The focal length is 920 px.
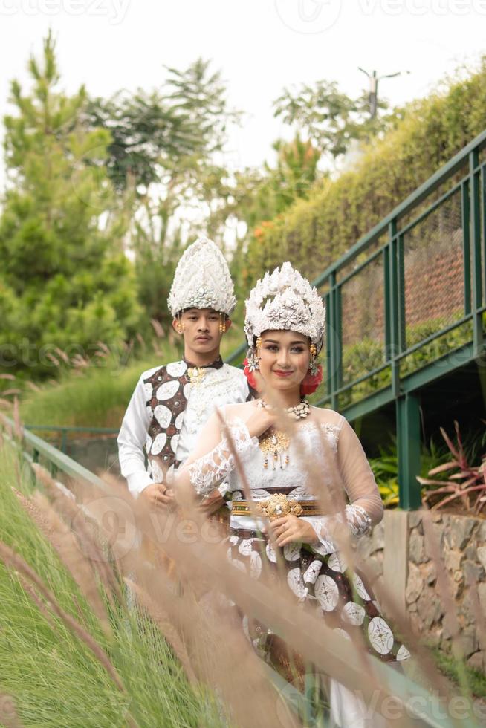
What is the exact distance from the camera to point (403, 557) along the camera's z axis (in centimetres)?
601

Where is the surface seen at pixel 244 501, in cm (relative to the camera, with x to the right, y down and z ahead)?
(0, 40, 266)

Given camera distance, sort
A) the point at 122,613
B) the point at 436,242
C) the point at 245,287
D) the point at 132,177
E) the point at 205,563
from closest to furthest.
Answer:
the point at 205,563 → the point at 122,613 → the point at 436,242 → the point at 245,287 → the point at 132,177

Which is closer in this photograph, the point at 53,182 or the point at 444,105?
the point at 444,105

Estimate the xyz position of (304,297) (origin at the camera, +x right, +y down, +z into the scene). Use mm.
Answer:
(186, -202, 2785)

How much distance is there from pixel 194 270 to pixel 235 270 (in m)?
16.7

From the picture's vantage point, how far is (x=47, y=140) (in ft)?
58.0

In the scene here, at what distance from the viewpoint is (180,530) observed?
3.57 feet

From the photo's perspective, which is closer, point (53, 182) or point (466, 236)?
point (466, 236)

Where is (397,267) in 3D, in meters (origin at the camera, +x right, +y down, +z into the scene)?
(1.11, -0.69, 6.61)

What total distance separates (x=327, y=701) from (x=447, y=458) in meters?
5.28

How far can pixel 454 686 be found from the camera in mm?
1055

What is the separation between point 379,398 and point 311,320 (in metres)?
4.00

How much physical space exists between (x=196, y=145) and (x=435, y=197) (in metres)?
28.8

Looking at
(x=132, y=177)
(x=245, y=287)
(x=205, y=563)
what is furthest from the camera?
(x=132, y=177)

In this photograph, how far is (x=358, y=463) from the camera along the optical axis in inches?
105

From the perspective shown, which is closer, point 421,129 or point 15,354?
point 421,129

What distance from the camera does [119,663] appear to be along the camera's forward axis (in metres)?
1.55

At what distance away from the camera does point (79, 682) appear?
1700 mm

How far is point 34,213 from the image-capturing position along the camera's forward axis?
55.2 feet

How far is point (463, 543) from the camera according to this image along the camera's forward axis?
5.30 metres

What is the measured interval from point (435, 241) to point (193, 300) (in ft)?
11.3

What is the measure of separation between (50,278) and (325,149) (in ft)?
38.7
